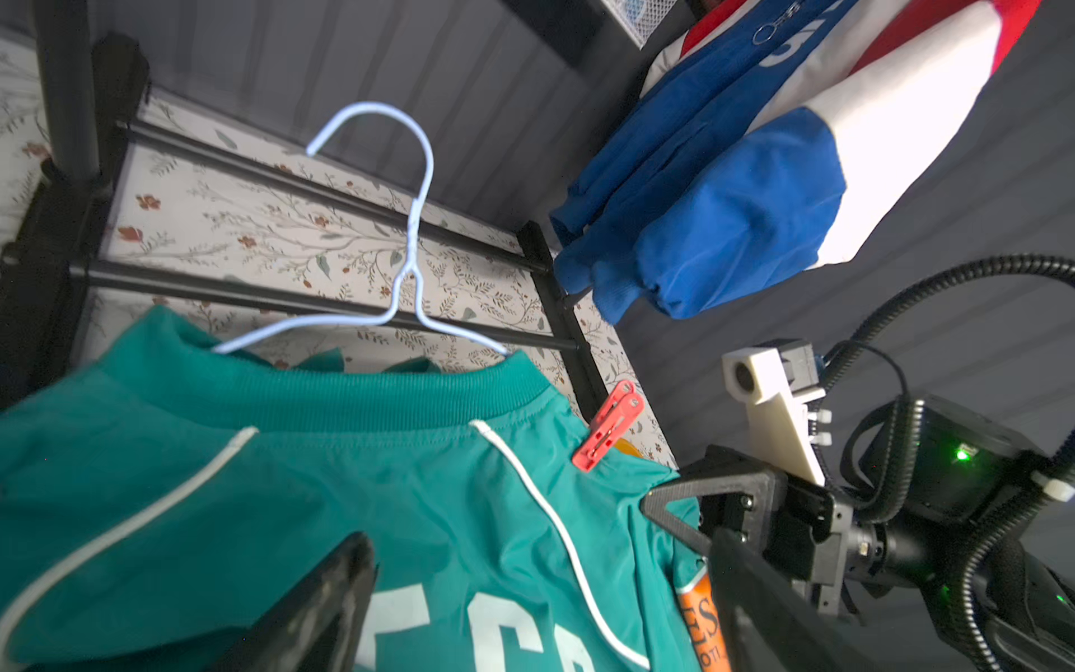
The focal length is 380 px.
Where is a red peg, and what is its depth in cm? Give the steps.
Pixel: (610, 425)
Opposite edges: (578, 468), (638, 387)
Size in the image = sqrt((638 - 578)**2 + (468 - 387)**2) = 101 px
True size ~ 5.9 cm
Distance = focal length * true size / size in the image = 380 * 5.9 / 101 = 22.2 cm
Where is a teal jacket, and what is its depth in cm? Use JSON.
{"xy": [349, 466], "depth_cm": 17.4}
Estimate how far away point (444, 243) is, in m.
0.585
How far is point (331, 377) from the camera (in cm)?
16.7
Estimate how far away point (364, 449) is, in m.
0.178
